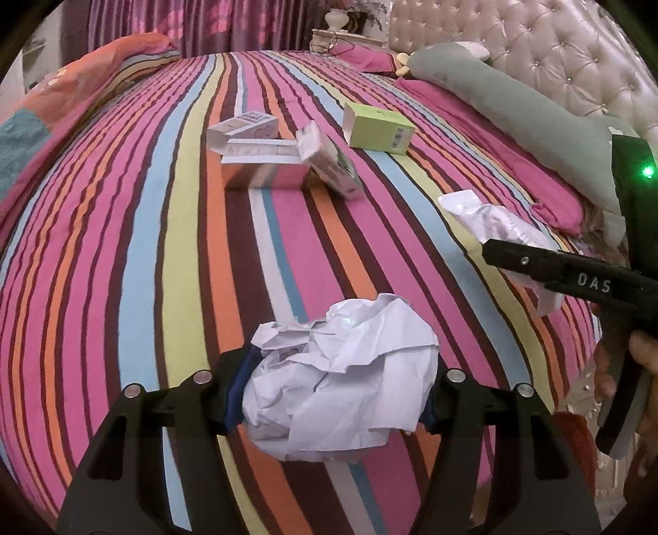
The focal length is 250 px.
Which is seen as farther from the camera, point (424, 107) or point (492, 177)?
point (424, 107)

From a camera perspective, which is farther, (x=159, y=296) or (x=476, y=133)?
(x=476, y=133)

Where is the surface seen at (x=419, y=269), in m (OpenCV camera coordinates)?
(0.077, 0.001, 0.203)

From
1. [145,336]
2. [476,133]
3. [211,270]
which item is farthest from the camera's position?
[476,133]

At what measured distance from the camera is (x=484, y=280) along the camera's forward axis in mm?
211

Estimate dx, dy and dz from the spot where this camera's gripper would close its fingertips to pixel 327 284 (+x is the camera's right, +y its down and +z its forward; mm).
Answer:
(-1, -23, 50)

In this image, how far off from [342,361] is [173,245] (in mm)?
178

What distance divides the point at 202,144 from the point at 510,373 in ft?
1.35

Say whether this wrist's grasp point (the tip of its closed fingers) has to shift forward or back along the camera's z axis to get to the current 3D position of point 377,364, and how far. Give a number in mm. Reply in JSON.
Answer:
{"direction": "back", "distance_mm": 70}

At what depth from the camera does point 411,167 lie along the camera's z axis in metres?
0.30

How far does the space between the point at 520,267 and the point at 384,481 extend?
151 mm

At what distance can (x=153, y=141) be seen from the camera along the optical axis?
261 millimetres

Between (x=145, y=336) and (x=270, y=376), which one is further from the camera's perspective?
(x=145, y=336)

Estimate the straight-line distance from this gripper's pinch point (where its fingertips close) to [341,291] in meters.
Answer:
0.05

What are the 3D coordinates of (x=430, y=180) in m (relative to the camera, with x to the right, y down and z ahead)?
(0.131, -0.111, 0.293)

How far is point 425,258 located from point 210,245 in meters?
0.18

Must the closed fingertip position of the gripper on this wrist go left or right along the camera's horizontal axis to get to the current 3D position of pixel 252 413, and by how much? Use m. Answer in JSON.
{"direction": "left", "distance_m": 0.021}

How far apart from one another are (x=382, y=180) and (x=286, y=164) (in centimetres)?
11.3

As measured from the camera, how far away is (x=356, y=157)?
0.944 ft

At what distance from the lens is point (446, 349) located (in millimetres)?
164

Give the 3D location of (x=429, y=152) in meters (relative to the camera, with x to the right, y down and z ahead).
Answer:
(0.162, -0.185, 0.353)

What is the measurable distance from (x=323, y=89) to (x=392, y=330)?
0.56 m

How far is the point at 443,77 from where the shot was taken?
484 millimetres

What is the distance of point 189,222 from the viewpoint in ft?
0.63

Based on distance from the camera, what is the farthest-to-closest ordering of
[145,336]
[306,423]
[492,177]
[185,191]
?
[492,177], [185,191], [145,336], [306,423]

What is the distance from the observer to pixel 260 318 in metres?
0.16

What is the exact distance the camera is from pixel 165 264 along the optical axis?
0.17m
